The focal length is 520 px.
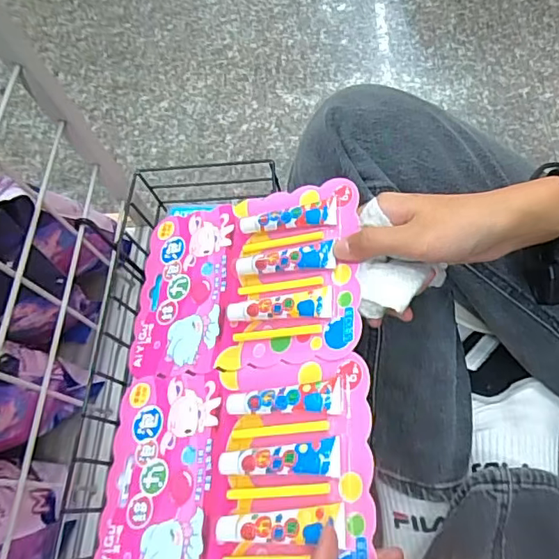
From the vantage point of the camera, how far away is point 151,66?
789mm

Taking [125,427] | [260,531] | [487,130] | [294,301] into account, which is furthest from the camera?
[487,130]

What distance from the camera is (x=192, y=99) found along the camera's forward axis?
0.758m

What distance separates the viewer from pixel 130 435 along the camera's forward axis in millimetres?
392

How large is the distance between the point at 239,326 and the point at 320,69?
0.523 m

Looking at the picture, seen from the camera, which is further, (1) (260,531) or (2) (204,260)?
(2) (204,260)

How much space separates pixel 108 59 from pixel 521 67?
2.082 feet

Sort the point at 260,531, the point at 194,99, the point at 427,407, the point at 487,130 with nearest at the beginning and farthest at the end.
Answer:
1. the point at 260,531
2. the point at 427,407
3. the point at 487,130
4. the point at 194,99

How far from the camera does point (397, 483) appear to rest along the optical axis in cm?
46.0

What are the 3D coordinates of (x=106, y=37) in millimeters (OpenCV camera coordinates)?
(-272, -387, 821)

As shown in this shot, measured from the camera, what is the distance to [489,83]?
2.286 ft

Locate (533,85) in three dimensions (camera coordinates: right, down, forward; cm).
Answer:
(37.4, -28.5, 68.4)

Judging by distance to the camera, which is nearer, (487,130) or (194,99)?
(487,130)

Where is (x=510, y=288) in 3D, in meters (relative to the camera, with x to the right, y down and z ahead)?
(0.195, 0.007, 0.418)

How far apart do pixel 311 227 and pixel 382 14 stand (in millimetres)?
581

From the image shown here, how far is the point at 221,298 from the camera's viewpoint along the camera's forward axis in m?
0.394

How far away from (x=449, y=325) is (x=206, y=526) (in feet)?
0.771

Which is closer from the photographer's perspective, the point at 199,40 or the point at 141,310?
the point at 141,310

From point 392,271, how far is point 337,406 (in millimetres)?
90

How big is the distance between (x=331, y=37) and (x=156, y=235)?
0.506 metres

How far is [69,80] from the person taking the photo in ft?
2.606

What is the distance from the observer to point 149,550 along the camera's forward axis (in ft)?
1.171

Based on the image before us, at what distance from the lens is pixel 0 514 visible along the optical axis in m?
0.345
